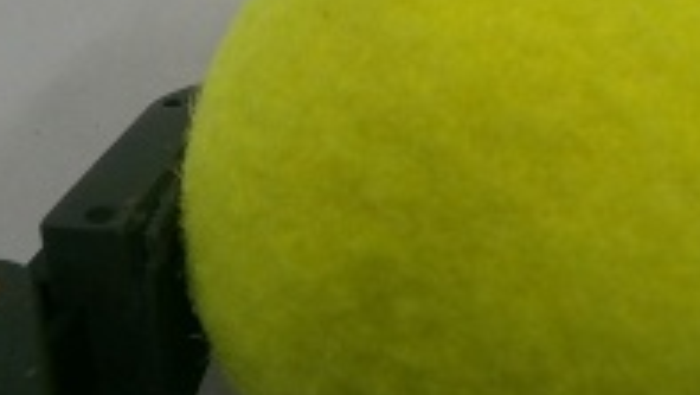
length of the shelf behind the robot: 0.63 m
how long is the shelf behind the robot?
0.63 m

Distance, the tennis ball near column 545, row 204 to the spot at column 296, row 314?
approx. 1.7 centimeters

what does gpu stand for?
graphics processing unit

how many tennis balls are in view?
there's just one.

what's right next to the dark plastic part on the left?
a fuzzy yellow-green ball

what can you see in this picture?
there's a fuzzy tennis ball, a dark gripper-like part and a plain grey surface.

